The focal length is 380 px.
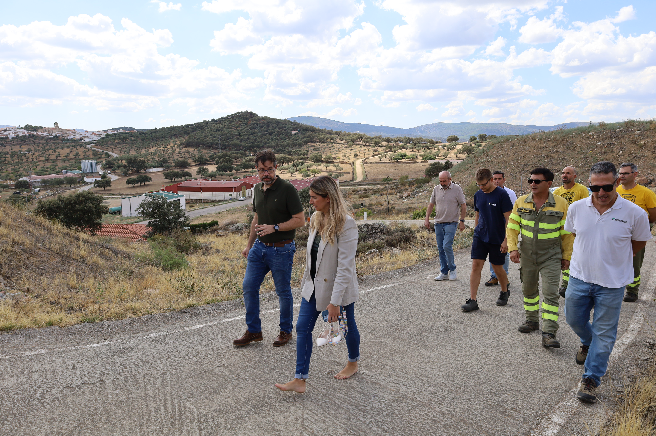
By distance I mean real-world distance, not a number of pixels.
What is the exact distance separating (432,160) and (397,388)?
224ft

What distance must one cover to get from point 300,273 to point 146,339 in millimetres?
3956

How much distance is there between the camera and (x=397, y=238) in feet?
42.2

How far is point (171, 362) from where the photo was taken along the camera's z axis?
12.6ft

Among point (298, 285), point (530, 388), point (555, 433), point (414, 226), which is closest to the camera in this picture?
point (555, 433)

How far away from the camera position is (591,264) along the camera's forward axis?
3445 mm

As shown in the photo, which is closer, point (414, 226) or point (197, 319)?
point (197, 319)

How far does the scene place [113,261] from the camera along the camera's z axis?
30.9 feet

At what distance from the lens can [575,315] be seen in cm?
366

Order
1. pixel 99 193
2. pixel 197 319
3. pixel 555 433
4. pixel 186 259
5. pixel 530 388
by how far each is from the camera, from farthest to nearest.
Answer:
pixel 99 193, pixel 186 259, pixel 197 319, pixel 530 388, pixel 555 433

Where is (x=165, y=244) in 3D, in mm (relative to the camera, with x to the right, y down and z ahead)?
(-6825, 1119, 16047)

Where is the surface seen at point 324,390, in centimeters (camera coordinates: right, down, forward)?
(-3, 153, 340)

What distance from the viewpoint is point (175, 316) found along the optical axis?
5207 mm

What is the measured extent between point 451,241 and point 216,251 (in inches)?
466

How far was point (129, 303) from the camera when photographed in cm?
548

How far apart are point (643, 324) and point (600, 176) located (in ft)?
9.59

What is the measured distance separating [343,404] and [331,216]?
1.57 meters

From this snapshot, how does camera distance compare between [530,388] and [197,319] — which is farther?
[197,319]

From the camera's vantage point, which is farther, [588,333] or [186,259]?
[186,259]

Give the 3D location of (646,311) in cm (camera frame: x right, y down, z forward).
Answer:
(455, 134, 546)

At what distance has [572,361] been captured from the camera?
13.0ft

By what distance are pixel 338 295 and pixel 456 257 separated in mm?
7422

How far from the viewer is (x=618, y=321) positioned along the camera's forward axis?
15.6ft
